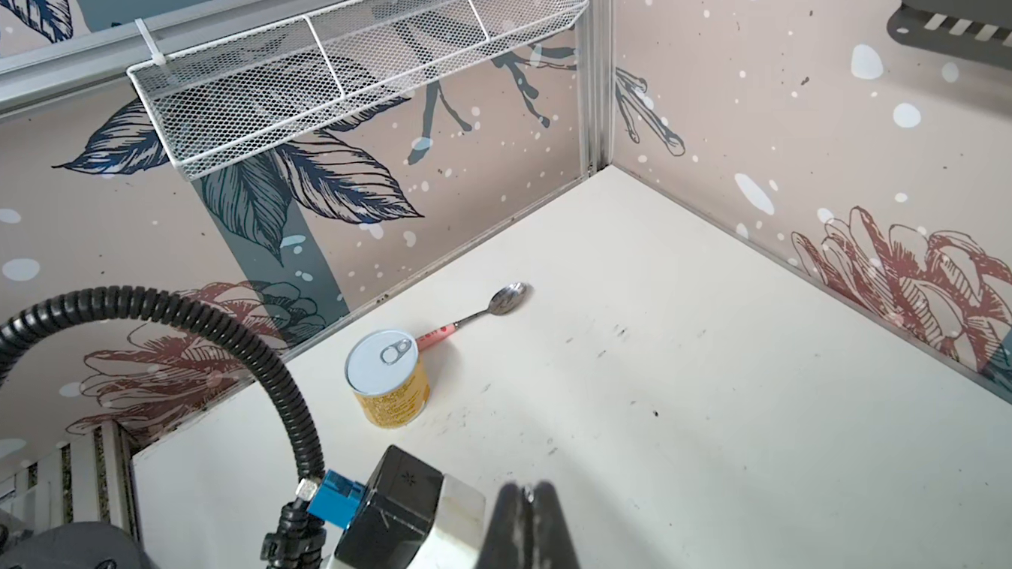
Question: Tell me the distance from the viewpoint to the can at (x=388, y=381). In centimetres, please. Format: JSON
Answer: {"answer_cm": 49.7}

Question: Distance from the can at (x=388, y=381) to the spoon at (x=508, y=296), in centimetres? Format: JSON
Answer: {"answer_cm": 18.7}

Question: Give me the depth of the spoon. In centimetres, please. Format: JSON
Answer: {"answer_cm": 63.4}

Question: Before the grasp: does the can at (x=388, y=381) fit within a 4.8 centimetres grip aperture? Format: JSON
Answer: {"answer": false}

